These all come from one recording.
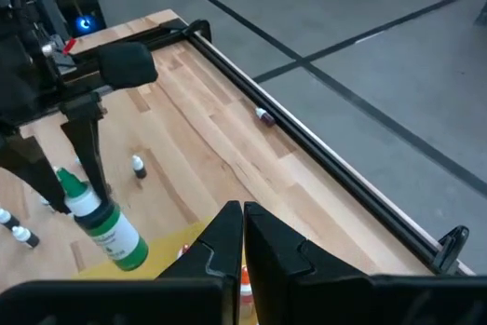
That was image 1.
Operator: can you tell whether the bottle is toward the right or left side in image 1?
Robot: Left.
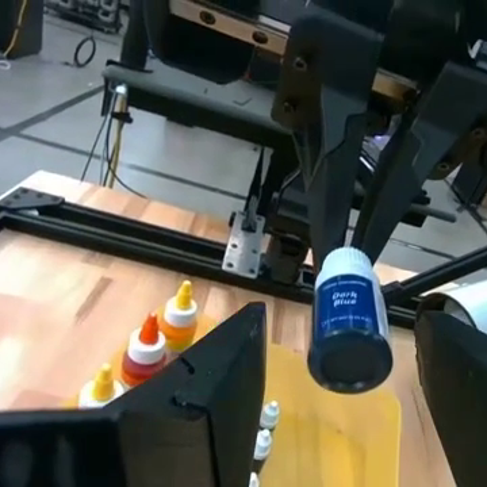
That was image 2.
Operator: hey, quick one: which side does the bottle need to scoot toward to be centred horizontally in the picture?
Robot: Left.
